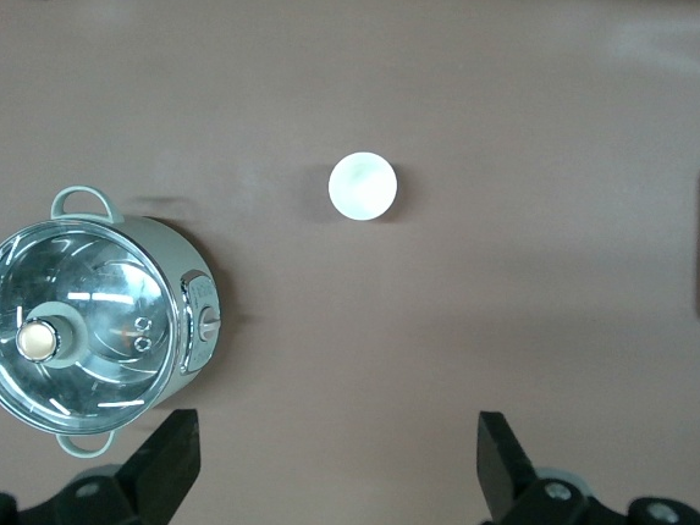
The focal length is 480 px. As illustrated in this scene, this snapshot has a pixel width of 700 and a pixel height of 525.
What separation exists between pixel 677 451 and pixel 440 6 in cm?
66.1

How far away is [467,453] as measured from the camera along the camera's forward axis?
2.083ft

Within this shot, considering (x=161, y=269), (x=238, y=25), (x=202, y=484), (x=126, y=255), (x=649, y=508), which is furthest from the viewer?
(x=202, y=484)

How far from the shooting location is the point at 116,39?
0.633 m

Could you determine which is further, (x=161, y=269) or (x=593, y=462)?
(x=593, y=462)

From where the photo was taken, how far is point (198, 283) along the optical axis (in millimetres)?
564

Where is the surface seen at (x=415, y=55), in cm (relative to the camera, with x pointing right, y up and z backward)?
(8.5, 26.6, -60.1)

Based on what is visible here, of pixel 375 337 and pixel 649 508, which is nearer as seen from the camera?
pixel 649 508

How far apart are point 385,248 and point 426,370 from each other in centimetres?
17.3

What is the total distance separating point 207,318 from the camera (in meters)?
0.564

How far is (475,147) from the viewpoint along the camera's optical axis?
60.3cm

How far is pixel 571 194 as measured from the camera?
1.959 feet

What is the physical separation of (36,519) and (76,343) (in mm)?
442

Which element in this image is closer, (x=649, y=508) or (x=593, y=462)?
(x=649, y=508)

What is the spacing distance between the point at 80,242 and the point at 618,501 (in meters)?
0.757

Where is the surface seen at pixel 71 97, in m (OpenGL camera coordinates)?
(-0.375, 0.223, -0.645)

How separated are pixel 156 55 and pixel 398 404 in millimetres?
567

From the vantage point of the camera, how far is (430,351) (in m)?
0.629

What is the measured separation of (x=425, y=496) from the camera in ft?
2.116

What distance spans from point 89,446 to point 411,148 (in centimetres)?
59.5

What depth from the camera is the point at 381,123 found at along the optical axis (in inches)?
24.08

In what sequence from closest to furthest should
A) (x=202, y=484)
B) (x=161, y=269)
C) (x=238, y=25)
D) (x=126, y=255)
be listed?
(x=161, y=269), (x=126, y=255), (x=238, y=25), (x=202, y=484)

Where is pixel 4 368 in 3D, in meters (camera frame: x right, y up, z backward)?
(-0.390, -0.119, -0.547)
